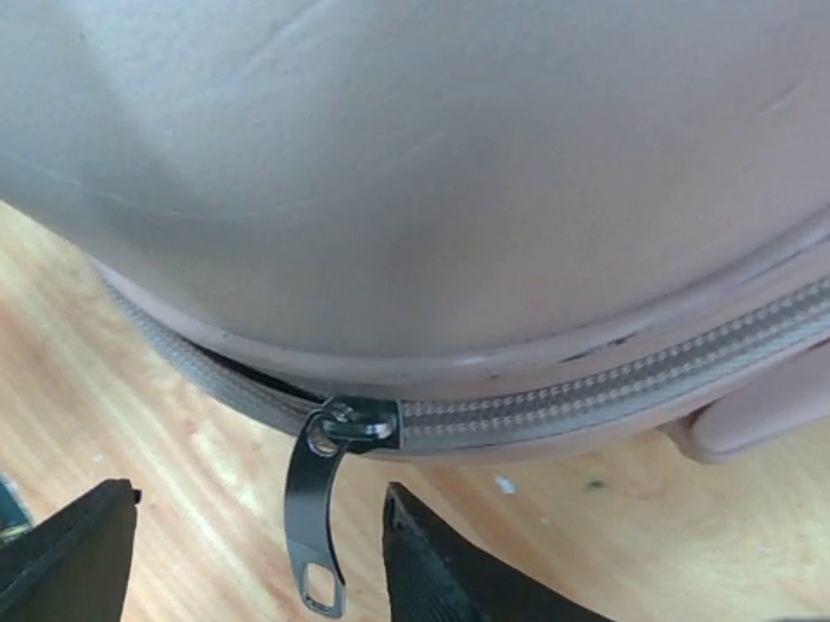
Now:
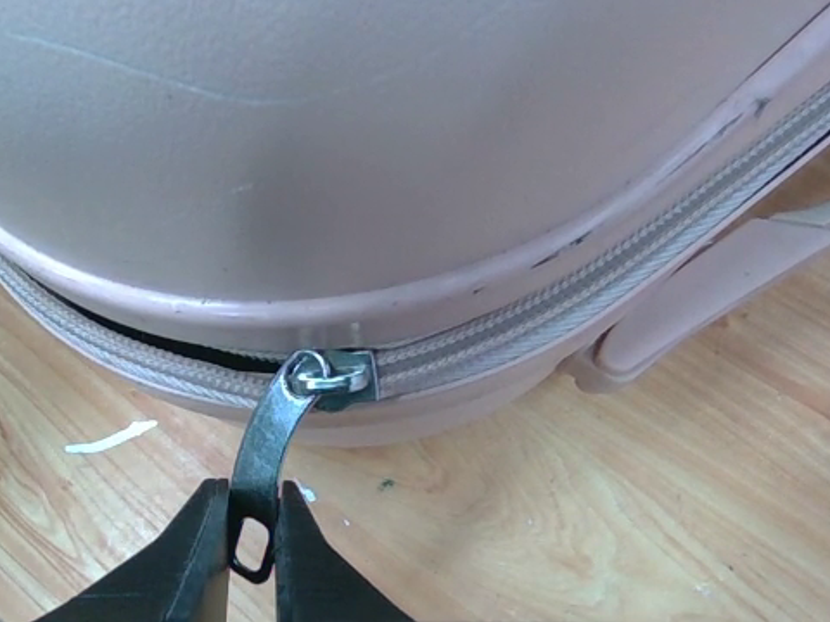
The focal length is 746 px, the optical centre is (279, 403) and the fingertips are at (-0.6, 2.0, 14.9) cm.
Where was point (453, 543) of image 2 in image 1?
[667, 560]
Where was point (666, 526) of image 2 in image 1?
out of view
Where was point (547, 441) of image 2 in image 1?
[799, 460]
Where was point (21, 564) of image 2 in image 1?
[207, 517]
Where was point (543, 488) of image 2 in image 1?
[787, 513]
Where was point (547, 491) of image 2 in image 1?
[792, 518]
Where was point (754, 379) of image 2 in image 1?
out of view
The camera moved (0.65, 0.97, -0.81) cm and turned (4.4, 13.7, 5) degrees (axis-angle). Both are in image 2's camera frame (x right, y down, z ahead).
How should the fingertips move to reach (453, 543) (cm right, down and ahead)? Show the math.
Same point in image 1: (667, 560)
Lens distortion: small
With the camera's turn undone = (667, 560) rotated by (-4.4, -13.7, -5) degrees = (480, 579)
Disparity in y = 579 - 543 = 36 px
Pixels from centre = 579 - 403 = 176 px
Depth = (focal length × move down - pixels from centre × move ahead) / disparity = (746 × 0.97 - 176 × (-0.81)) / 36 = (723.62 - (-142.56)) / 36 = 866.18 / 36 = 24.1 cm
Right of the camera = (x - centre x) × depth / focal length = (453 - 279) × 24.1 / 746 = 5.6 cm
Down from the camera = (y - centre y) × depth / focal length = (543 - 403) × 24.1 / 746 = 4.5 cm
From the fingertips = (right, down, depth) - fingertips = (5.6, 4.5, 24.1) - (-0.6, 2.0, 14.9) = (6.2, 2.5, 9.2) cm
Between the fingers? no
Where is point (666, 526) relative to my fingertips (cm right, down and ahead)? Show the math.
Same point in image 1: out of view, so can't triangulate
Depth ≈ 22.3 cm
Right of the camera = (x - centre x) × depth / focal length = (666 - 279) × 22.3 / 746 = 11.6 cm
Down from the camera = (y - centre y) × depth / focal length = (526 - 403) × 22.3 / 746 = 3.7 cm
From the fingertips = (right, down, depth) - fingertips = (11.6, 3.7, 22.3) - (-0.6, 2.0, 14.9) = (12.2, 1.7, 7.4) cm
Between the fingers? no
